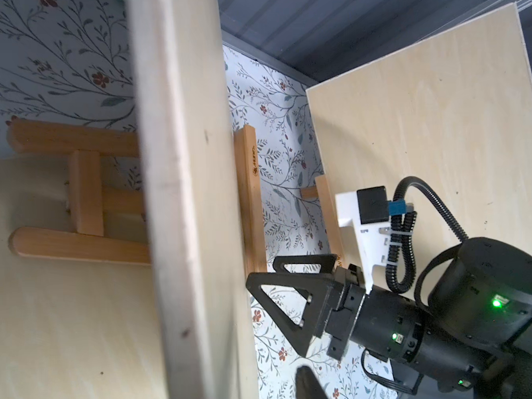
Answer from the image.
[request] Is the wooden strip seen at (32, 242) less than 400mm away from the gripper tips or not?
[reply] Yes
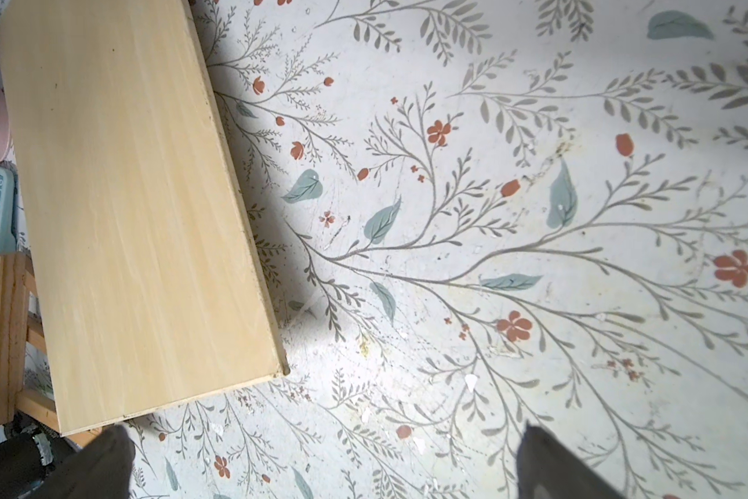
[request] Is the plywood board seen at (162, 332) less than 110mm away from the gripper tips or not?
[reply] No
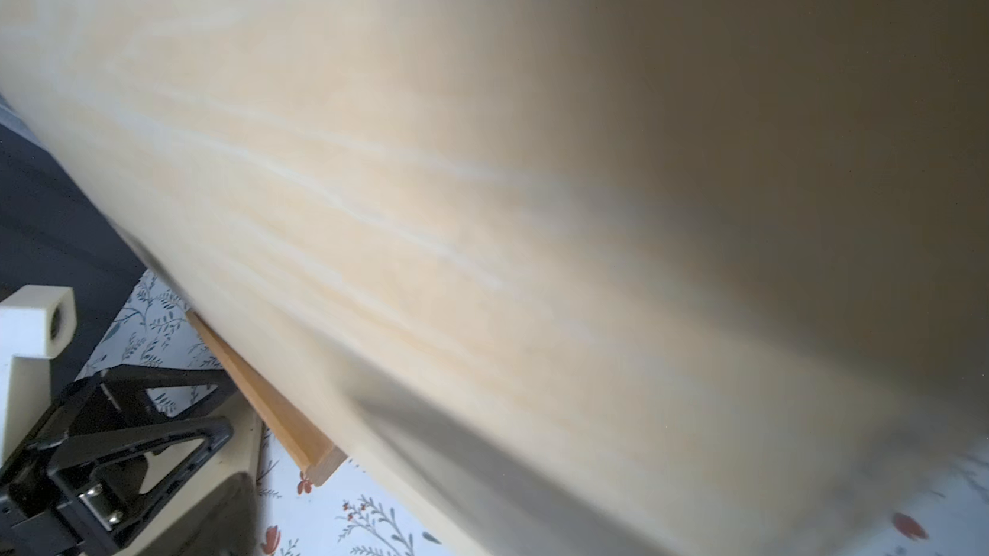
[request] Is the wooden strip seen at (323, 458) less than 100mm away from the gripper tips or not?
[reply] No
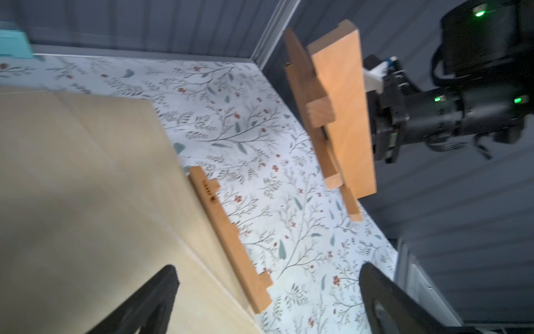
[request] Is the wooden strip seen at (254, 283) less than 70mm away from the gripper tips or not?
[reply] No
